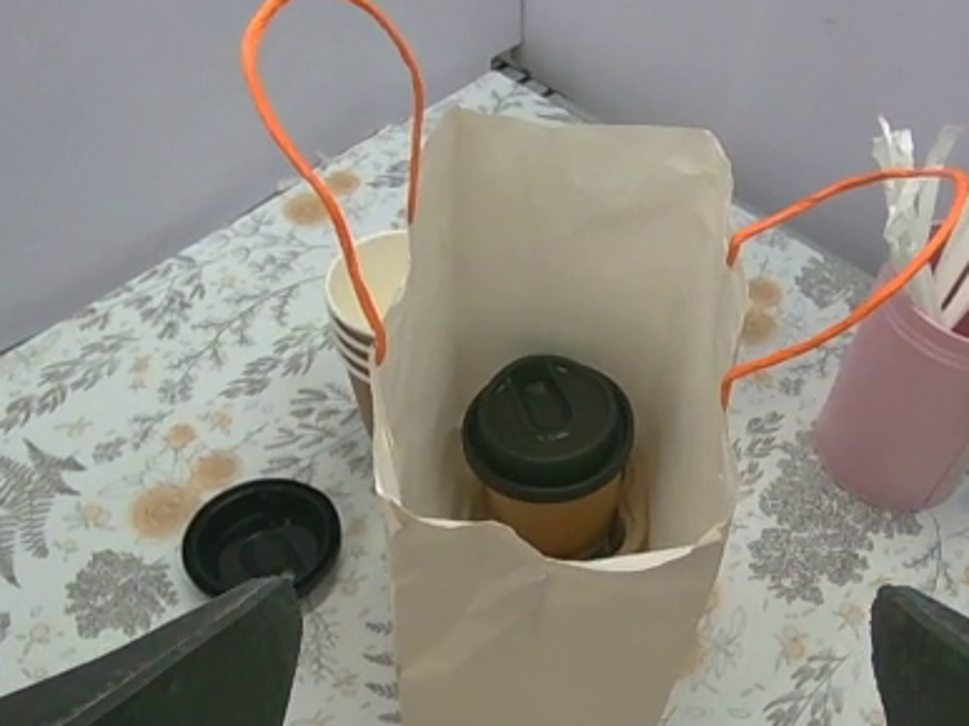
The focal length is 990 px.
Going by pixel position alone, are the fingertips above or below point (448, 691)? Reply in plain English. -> The fingertips appear above point (448, 691) in the photo.
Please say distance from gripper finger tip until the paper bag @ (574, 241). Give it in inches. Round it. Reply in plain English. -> The separation between the fingertips and the paper bag @ (574, 241) measures 13 inches.
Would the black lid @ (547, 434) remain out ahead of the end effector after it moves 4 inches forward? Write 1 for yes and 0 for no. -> 1
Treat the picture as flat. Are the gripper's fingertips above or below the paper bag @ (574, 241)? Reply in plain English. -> In the picture, the gripper's fingertips are below the paper bag @ (574, 241).
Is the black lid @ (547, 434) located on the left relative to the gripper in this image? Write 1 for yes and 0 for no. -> 1
